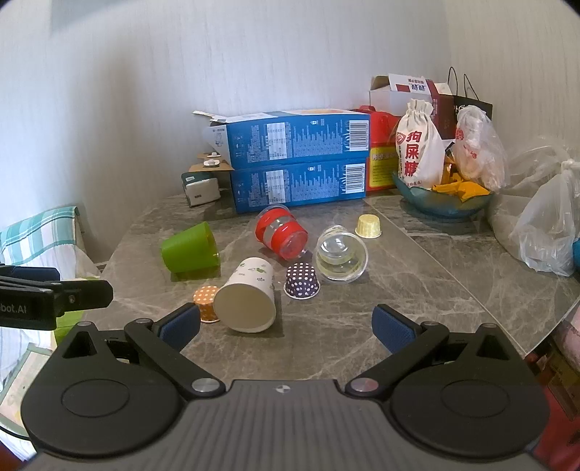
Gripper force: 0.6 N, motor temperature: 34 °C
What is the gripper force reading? The gripper force is 0.6 N.
What's the camera depth reading for the point at (261, 126)? A rough figure will do. Don't use digits. five hundred eight millimetres
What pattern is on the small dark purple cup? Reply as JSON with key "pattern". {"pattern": "white dots"}
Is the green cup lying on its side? Yes, it is.
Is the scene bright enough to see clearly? Yes, the scene is evenly and brightly lit.
